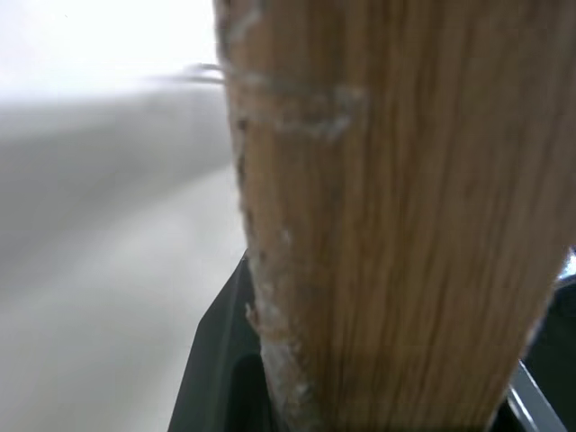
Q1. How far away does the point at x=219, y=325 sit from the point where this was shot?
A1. It's roughly 65 millimetres from the lens.

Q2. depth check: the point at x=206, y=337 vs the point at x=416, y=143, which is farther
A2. The point at x=206, y=337 is further away.

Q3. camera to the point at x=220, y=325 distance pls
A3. The camera is 64 millimetres from the point at x=220, y=325.

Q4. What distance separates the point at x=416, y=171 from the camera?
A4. It's about 43 millimetres away.

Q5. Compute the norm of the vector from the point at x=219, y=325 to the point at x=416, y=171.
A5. Looks like 43 millimetres.

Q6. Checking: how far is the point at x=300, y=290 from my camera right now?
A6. It's 52 millimetres away.

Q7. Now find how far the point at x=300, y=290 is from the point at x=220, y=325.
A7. 21 millimetres

